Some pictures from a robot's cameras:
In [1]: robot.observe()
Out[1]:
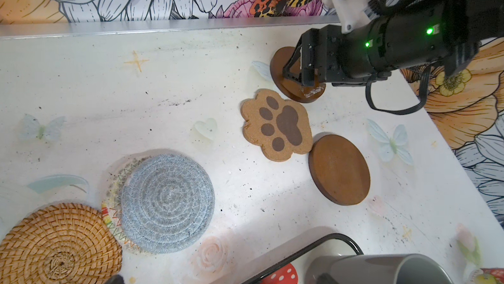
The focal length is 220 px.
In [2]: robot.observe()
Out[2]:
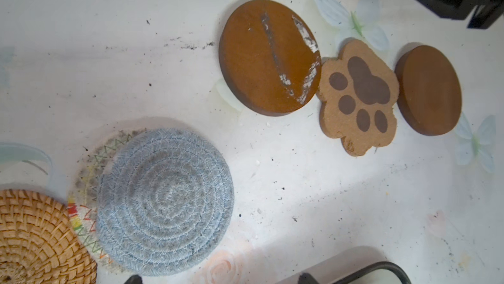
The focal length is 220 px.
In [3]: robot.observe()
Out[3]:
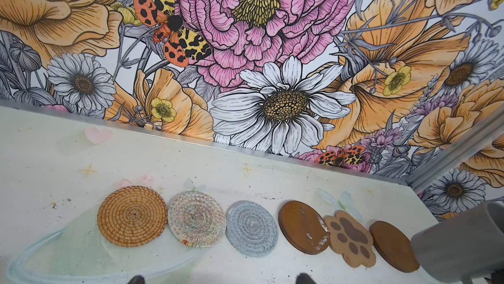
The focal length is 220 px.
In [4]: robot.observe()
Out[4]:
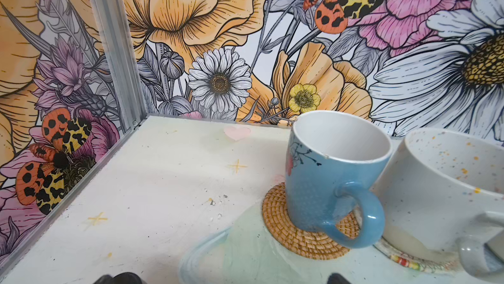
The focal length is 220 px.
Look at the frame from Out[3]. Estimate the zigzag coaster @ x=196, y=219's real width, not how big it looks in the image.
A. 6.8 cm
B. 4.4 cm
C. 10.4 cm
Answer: C. 10.4 cm
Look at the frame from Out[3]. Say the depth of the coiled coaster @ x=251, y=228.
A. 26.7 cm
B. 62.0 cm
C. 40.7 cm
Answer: C. 40.7 cm
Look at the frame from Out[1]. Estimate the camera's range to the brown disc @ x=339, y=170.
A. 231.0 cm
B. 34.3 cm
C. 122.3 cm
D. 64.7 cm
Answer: B. 34.3 cm
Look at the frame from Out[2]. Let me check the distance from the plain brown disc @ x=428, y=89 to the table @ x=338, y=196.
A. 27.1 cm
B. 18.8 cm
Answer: B. 18.8 cm
